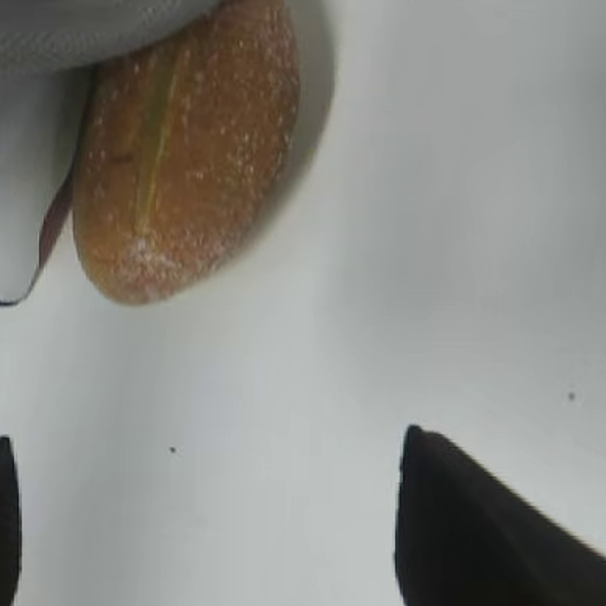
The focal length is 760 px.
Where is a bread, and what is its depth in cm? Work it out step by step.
Position in the image: (189, 121)
Edges: (87, 114), (283, 163)
Size in pixels = sqrt((283 - 87)**2 + (163 - 114)**2) = 202 px
Actual size ~ 6.5 cm
Depth = focal length * actual size / size in pixels = 760 * 6.5 / 202 = 24.5 cm
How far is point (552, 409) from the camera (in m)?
0.23
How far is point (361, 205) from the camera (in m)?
0.26
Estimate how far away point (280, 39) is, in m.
0.23
